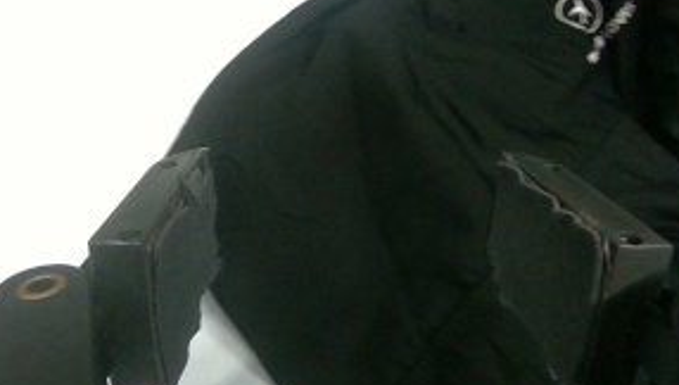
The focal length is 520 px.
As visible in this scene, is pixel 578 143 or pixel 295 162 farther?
pixel 578 143

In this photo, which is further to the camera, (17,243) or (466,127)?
(466,127)

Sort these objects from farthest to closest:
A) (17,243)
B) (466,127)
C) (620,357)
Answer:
(466,127), (17,243), (620,357)

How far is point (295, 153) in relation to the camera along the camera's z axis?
0.638 feet

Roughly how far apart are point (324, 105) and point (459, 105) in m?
0.062

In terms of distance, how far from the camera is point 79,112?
186 mm

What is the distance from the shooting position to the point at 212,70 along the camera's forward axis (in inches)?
8.36

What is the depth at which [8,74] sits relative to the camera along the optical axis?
0.187m

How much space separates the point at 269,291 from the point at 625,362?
0.112 m

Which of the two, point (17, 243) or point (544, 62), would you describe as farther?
point (544, 62)

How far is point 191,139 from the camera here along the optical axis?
0.188 m

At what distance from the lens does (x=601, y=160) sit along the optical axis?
0.768ft

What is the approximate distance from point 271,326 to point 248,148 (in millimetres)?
66

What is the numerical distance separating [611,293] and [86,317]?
2.69 inches

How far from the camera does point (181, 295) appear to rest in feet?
0.257

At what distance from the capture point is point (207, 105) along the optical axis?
0.643 feet

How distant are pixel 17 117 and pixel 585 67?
0.825ft

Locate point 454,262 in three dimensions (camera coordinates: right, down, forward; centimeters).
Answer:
(4.0, 2.4, 18.5)

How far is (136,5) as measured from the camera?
0.222 m

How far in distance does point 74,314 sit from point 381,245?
0.133m

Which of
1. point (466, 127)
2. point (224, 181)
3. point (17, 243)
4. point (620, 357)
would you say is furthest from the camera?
point (466, 127)

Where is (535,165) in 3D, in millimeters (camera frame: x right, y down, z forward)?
(35, -5, 95)

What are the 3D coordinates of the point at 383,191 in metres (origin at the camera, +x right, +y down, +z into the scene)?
(0.016, -0.001, 0.197)
